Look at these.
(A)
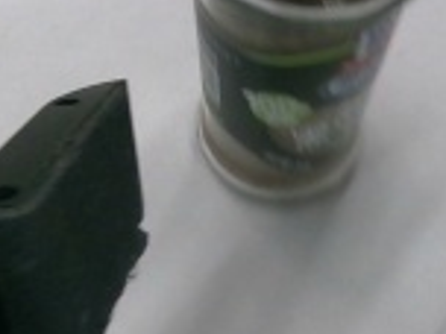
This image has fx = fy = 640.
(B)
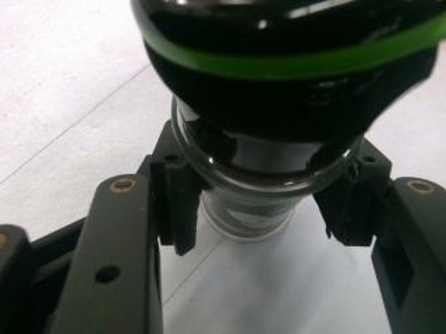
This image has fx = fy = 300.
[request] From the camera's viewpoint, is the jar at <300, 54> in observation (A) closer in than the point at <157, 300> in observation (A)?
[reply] Yes
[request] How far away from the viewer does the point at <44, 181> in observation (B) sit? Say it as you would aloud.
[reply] One hundred forty-four millimetres
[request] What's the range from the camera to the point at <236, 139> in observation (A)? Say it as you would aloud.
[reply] One hundred thirty-five millimetres
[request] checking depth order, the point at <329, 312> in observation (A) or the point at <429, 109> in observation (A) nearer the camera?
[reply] The point at <329, 312> in observation (A)
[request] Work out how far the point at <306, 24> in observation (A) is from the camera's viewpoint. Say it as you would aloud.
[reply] Ninety-two millimetres
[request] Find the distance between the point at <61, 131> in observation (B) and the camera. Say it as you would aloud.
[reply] One hundred fifty-two millimetres
